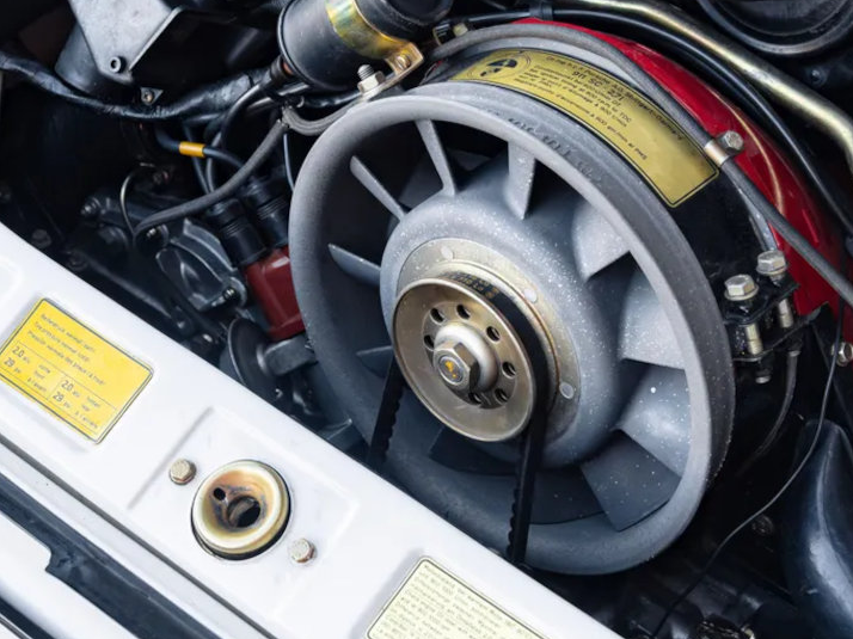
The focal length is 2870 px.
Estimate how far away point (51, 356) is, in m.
1.379
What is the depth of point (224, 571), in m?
1.312
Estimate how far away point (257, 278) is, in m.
1.578
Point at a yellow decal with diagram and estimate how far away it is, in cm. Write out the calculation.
Pixel: (601, 115)
Endpoints: (496, 51), (715, 177)
Span in the image = sqrt((715 - 496)**2 + (177 - 51)**2) = 253 px
True span ~ 11.7 cm
Depth = focal length * true span / span in the image = 2870 * 11.7 / 253 = 132.7 cm
